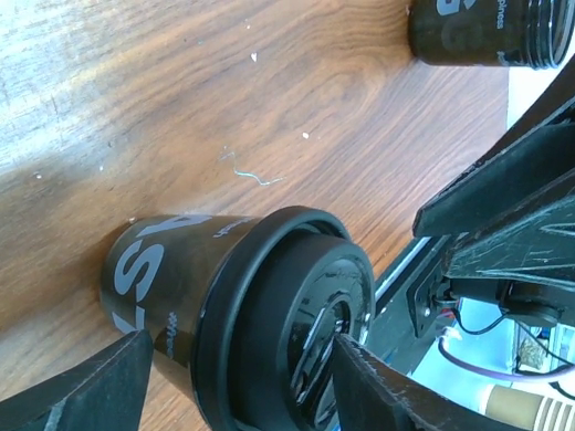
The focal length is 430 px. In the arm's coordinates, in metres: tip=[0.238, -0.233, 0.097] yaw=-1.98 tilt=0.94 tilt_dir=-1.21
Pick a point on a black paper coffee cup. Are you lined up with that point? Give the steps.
Black paper coffee cup: at (242, 301)
Going straight down, the gripper lands at: (239, 339)
Gap right in the image ≈ -0.007 m
Gap up in the image ≈ 0.018 m
Image right, in the arm's axes = (cos(yaw), sin(yaw)) = (cos(-1.98), sin(-1.98)) = (-0.398, -0.917)
Image up, in the arm's axes = (-sin(yaw), cos(yaw)) = (0.917, -0.398)
Move = gap right × image right + gap up × image up = -0.007 × (-0.398, -0.917) + 0.018 × (0.917, -0.398) = (0.019, -0.001) m
New position = tip + move = (0.238, -0.233) + (0.019, -0.001) = (0.257, -0.234) m
Distance to move = √(0.019² + (-0.001)²) = 0.019 m
Lined up (within 0.02 m)? 0.019 < 0.02, so yes
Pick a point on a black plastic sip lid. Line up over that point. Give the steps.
Black plastic sip lid: at (294, 286)
Going straight down, the gripper lands at: (239, 339)
Gap right in the image ≈ 0.003 m
Gap up in the image ≈ 0.022 m
Image right, in the arm's axes = (cos(yaw), sin(yaw)) = (cos(-1.98), sin(-1.98)) = (-0.398, -0.917)
Image up, in the arm's axes = (-sin(yaw), cos(yaw)) = (0.917, -0.398)
Move = gap right × image right + gap up × image up = 0.003 × (-0.398, -0.917) + 0.022 × (0.917, -0.398) = (0.019, -0.012) m
New position = tip + move = (0.238, -0.233) + (0.019, -0.012) = (0.257, -0.245) m
Distance to move = √(0.019² + (-0.012)²) = 0.022 m
Lined up already (within 0.02 m)? 0.022 ≥ 0.02, so no
